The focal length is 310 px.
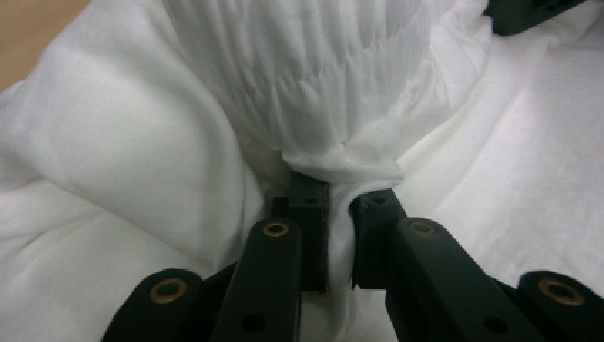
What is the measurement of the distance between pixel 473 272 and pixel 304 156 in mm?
50

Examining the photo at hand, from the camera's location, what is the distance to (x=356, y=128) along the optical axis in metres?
0.087

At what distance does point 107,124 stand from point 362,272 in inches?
3.41

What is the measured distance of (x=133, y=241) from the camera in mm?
96

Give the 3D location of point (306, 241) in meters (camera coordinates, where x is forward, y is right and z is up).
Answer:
(0.078, 0.001, -0.018)

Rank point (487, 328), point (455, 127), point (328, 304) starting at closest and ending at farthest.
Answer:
point (487, 328)
point (328, 304)
point (455, 127)

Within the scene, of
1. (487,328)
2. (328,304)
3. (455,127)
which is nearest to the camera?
(487,328)

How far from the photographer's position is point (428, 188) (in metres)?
0.109

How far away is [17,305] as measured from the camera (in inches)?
3.39

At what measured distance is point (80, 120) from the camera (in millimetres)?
94

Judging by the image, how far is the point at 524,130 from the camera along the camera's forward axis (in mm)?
124

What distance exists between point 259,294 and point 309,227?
0.026m

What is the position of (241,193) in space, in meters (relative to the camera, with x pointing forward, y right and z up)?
(0.093, -0.018, -0.007)

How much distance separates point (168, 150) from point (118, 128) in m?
0.016

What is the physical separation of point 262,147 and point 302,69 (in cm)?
3.2

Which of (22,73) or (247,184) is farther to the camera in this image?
(22,73)

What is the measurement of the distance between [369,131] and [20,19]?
170 mm

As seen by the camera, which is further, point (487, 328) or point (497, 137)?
point (497, 137)

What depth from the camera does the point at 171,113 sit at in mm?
97

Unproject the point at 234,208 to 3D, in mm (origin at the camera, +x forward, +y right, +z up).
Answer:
(92, -20, -11)

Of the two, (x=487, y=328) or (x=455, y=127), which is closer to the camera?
(x=487, y=328)

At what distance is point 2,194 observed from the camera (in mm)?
94

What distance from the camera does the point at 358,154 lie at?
88 millimetres
